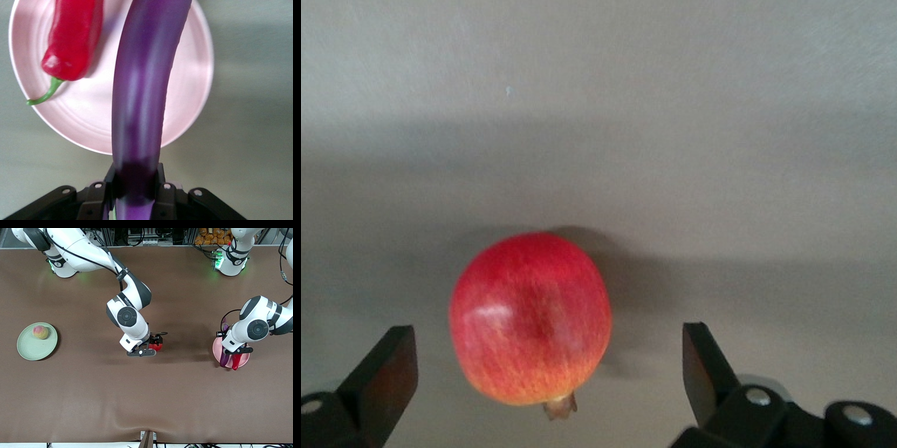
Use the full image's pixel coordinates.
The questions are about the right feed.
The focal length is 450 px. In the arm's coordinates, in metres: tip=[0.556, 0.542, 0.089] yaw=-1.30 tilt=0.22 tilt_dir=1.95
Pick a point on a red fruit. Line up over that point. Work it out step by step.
Red fruit: pixel (531, 317)
Spot straight below the gripper: (567, 301)
Error right in the picture ≈ -0.015 m
Error up in the picture ≈ -0.004 m
Picture right, in the arm's axes = (cos(yaw), sin(yaw)) = (cos(-1.30), sin(-1.30)) = (0.267, -0.964)
Picture up, in the arm's axes = (-sin(yaw), cos(yaw)) = (0.964, 0.267)
Move = error right × picture right + error up × picture up = -0.015 × (0.267, -0.964) + (-0.004) × (0.964, 0.267) = (-0.008, 0.013) m
Goal = tip + move = (0.556, 0.542) + (-0.008, 0.013) = (0.548, 0.555) m
Length of the move = √((-0.008)² + 0.013²) = 0.015 m
Lined up to begin with (within 0.02 m)? 0.015 < 0.02, so yes
